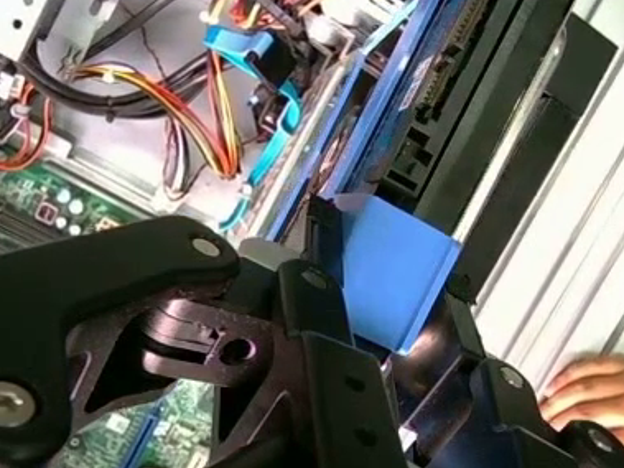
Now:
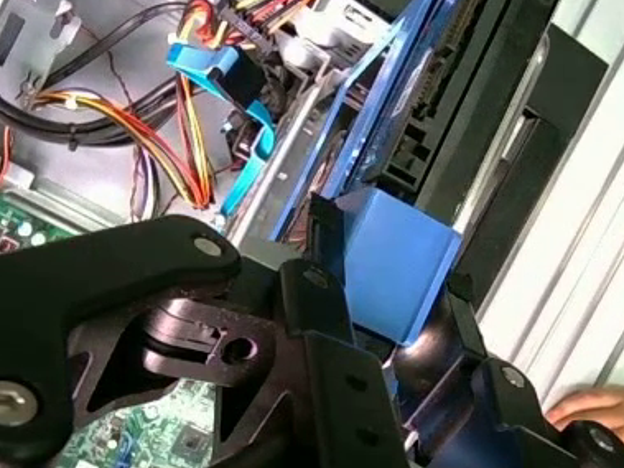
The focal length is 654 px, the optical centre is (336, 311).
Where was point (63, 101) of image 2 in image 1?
[101, 75]
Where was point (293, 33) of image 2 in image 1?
[319, 12]
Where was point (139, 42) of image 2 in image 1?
[171, 17]
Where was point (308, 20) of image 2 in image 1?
[334, 1]
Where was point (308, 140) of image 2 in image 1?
[330, 113]
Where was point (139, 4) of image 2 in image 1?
out of view
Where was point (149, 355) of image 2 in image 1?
on the gripper
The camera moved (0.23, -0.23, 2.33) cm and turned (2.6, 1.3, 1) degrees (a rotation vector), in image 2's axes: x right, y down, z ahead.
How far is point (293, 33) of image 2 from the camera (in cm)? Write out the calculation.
Match in image 1: (319, 12)
Lens distortion: small
Without the rotation = (319, 12) rotated by (-2.6, -1.3, -1) degrees = (300, 47)
Parallax in y = 47 - 33 = 14 px
Pixels from centre = 47 - 311 = -264 px
Depth = (focal length * move down - pixels from centre * move ahead) / parallax = (654 * (-0.23) - (-264) * 2.33) / 14 = (-150.42 - (-615.12)) / 14 = 464.7 / 14 = 33.2 cm
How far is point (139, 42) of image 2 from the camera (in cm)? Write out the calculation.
Match in image 1: (171, 17)
Lens distortion: small
Without the rotation = (171, 17) rotated by (-2.6, -1.3, -1) degrees = (154, 53)
Parallax in x = 154 - 139 = 15 px
Pixels from centre = 154 - 336 = -182 px
Depth = (focal length * move right - pixels from centre * move ahead) / parallax = (654 * 0.23 - (-182) * 2.33) / 15 = (150.42 - (-424.06)) / 15 = 574.48 / 15 = 38.3 cm
